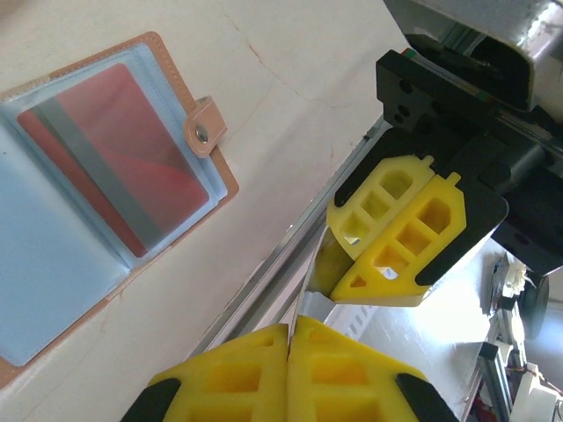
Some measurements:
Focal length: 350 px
the surface at 387,20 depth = 32.6 cm
the tan card holder located at 106,220 camera range = 17.3 cm
farthest of the surface at 325,143 and the dark red credit card located at 114,158 = the surface at 325,143
range the tan card holder located at 106,220 to the surface at 230,247 = 8.5 cm
the surface at 230,247 camera distance = 23.6 cm
range the surface at 70,60 to the dark red credit card located at 114,158 = 4.9 cm
depth at the surface at 69,353 = 17.6 cm
